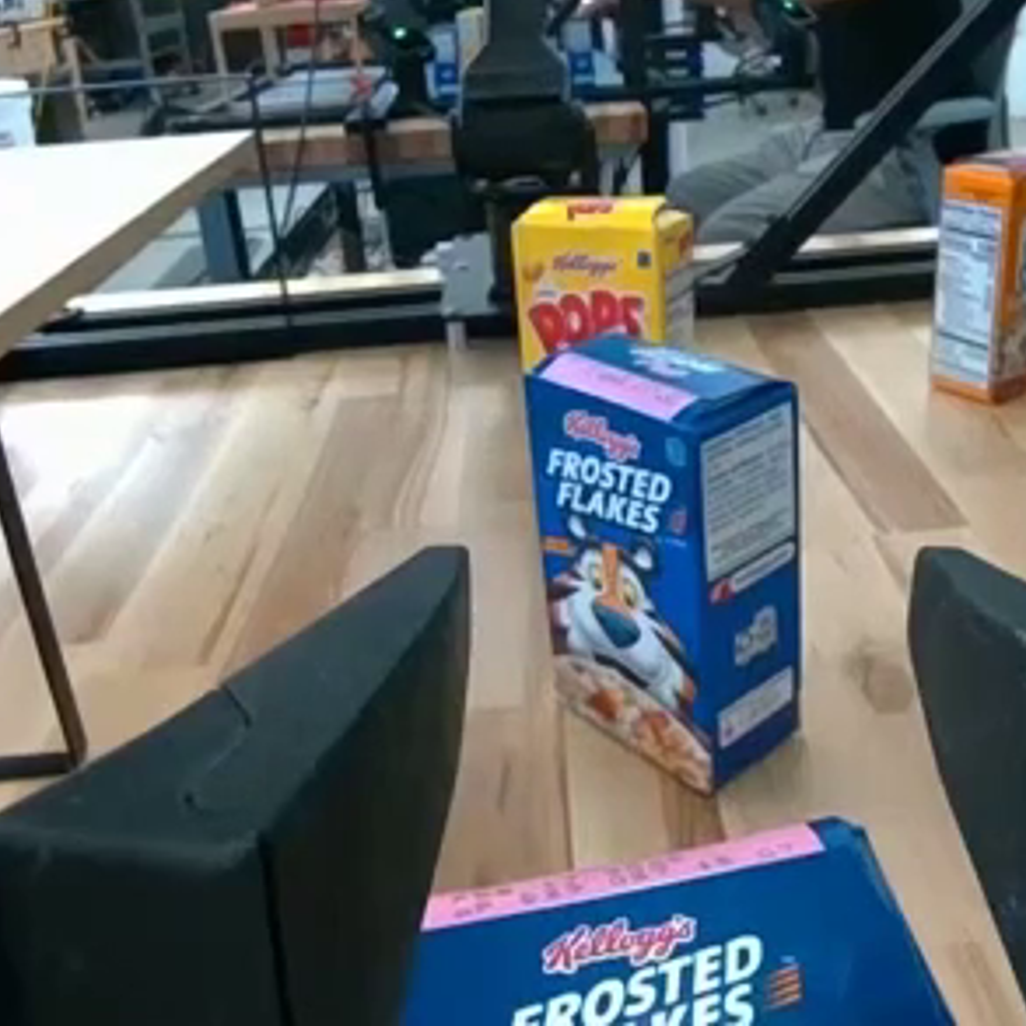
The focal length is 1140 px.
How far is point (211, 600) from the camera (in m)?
0.469
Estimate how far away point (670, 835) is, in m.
0.329
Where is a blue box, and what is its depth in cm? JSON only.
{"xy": [747, 933], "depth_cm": 13.7}
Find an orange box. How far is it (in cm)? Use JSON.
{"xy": [1020, 197], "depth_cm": 55.4}
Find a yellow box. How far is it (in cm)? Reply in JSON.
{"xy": [600, 250], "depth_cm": 45.8}
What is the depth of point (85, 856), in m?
0.042
